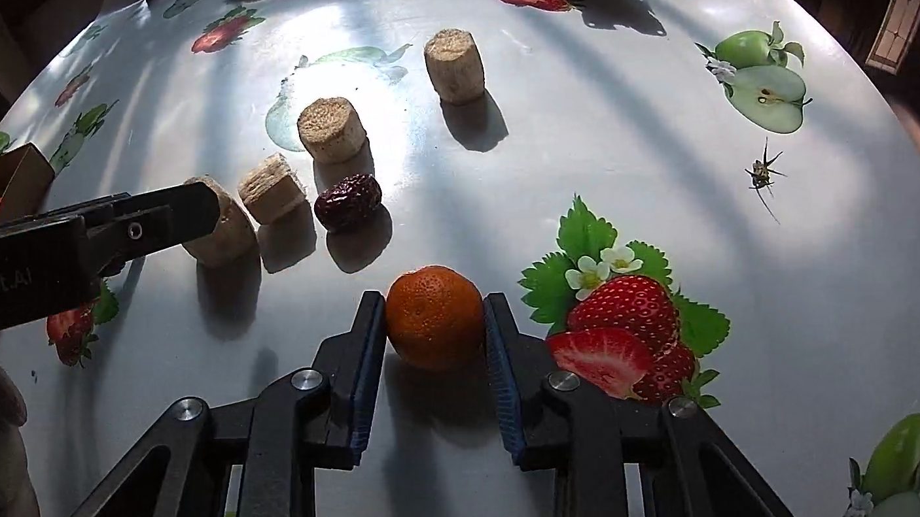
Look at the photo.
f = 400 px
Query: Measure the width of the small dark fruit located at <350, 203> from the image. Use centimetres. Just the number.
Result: 1.8
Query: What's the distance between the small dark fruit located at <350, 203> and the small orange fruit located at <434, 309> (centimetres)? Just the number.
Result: 6.0
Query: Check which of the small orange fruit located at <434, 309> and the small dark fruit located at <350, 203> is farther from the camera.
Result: small dark fruit
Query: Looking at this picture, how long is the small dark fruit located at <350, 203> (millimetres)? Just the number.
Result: 27
